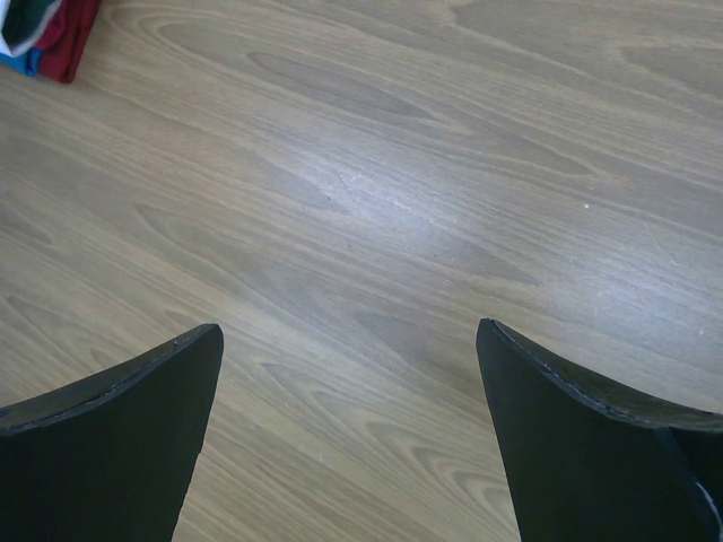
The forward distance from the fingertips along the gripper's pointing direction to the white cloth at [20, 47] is 11.6 inches.
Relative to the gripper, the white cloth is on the left.
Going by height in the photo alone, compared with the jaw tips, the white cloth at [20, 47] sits higher.
